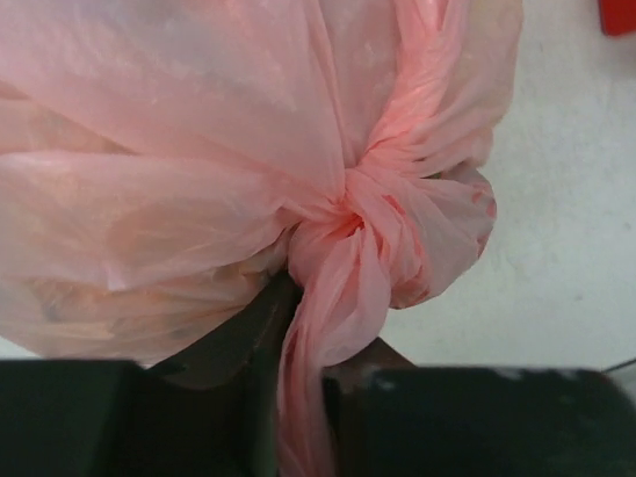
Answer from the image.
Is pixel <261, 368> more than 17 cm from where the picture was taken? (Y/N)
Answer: N.
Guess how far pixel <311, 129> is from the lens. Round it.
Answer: Approx. 13 cm.
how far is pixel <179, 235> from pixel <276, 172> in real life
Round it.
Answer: Approx. 3 cm.
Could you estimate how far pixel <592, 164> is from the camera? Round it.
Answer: Approx. 30 cm.
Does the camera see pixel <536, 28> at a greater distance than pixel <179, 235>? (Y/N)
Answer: Y.
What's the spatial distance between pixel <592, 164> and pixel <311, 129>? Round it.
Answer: Approx. 25 cm.
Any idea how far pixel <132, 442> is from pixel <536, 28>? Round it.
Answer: Approx. 32 cm.
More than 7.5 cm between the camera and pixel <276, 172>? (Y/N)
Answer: Y.
